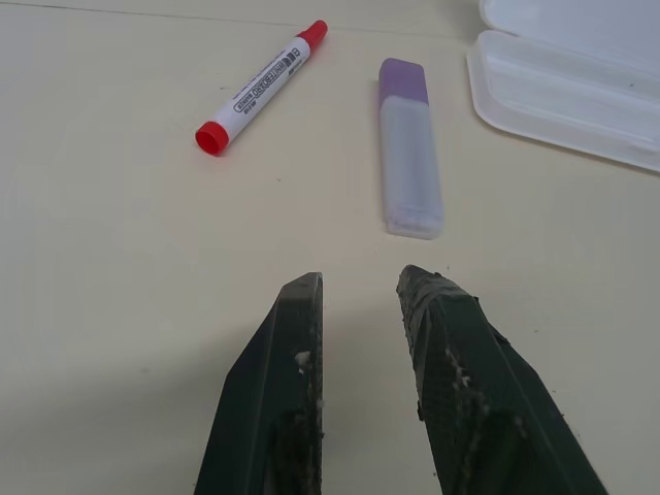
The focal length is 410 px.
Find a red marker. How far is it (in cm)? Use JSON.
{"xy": [259, 86], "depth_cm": 20.5}
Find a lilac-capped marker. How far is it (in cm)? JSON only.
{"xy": [409, 145], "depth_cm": 20.3}
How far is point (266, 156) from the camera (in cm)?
19.8
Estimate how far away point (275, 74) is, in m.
0.215
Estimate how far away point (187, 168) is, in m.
0.185
